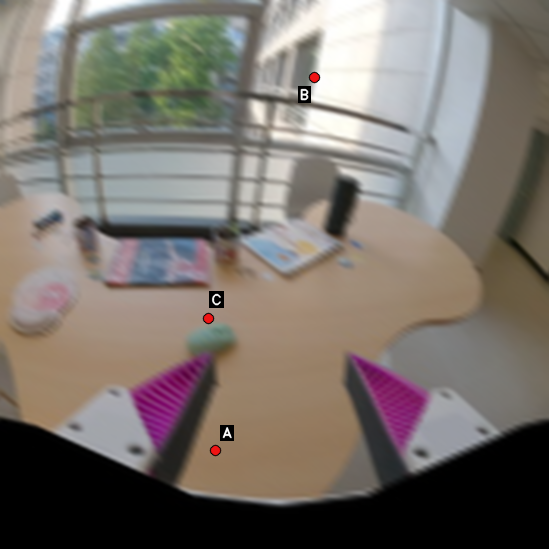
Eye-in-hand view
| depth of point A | 37.1cm |
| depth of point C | 59.2cm |
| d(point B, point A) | 233.2cm |
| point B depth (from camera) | 174.1cm |
